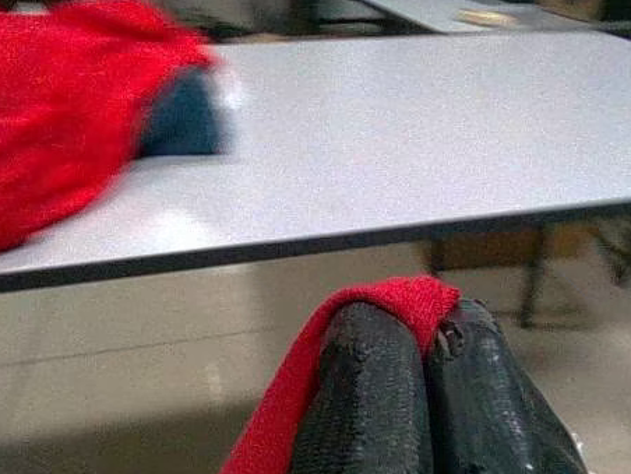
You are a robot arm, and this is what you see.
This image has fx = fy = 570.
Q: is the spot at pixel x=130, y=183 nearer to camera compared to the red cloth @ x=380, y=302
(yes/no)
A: No.
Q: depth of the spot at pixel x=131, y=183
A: 51.4 centimetres.
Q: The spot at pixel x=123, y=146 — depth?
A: 50.3 centimetres.
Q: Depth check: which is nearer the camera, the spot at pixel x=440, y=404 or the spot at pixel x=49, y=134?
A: The spot at pixel x=440, y=404.
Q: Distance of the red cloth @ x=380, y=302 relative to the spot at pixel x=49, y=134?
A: 44.0 centimetres.
